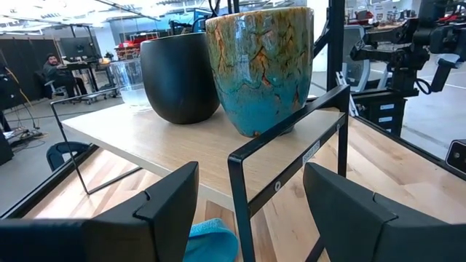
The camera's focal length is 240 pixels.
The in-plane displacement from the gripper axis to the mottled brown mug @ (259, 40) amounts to 0.4 inches to the right and 2.4 inches up.
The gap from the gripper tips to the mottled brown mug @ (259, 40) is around 4.8 inches.
